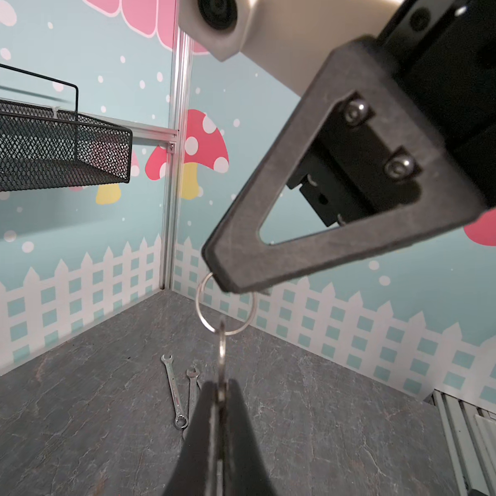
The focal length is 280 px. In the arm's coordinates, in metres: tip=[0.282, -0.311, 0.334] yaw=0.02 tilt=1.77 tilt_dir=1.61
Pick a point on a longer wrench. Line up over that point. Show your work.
Longer wrench: pixel (181, 420)
Going straight down, the gripper lands at: (215, 399)
Gap right in the image ≈ -0.024 m
Gap up in the image ≈ 0.287 m (measured parallel to the ground, though from here the point appears below the landing spot)
Image right, in the arm's axes = (cos(yaw), sin(yaw)) = (cos(0.02), sin(0.02)) = (1.000, 0.020)
Image up, in the arm's axes = (-sin(yaw), cos(yaw)) = (-0.020, 1.000)
Move = gap right × image right + gap up × image up = -0.024 × (1.000, 0.020) + 0.287 × (-0.020, 1.000) = (-0.030, 0.287) m
New position = tip + move = (0.282, -0.311) + (-0.030, 0.287) = (0.252, -0.024) m
Length of the move = √((-0.030)² + 0.287²) = 0.289 m
Lined up before moving (within 0.02 m)? 0.289 ≥ 0.02, so no
